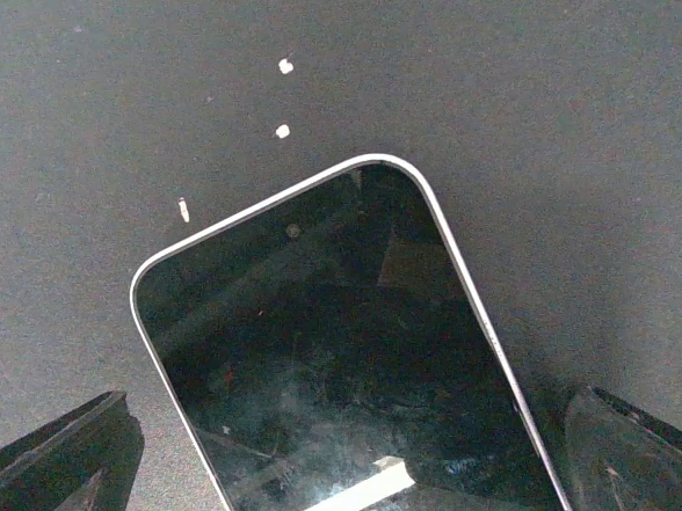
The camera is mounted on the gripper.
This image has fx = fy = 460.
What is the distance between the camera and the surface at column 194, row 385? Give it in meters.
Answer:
The estimated depth of the surface at column 194, row 385 from the camera is 0.103m.
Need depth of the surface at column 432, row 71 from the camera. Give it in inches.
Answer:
The depth of the surface at column 432, row 71 is 3.7in.
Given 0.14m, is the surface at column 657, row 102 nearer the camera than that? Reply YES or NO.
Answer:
YES
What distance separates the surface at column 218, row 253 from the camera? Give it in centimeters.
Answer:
The surface at column 218, row 253 has a depth from the camera of 9.9cm.
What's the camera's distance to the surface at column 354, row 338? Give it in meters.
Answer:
Relative to the camera, the surface at column 354, row 338 sits at a depth of 0.096m.
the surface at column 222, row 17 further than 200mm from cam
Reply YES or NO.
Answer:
NO
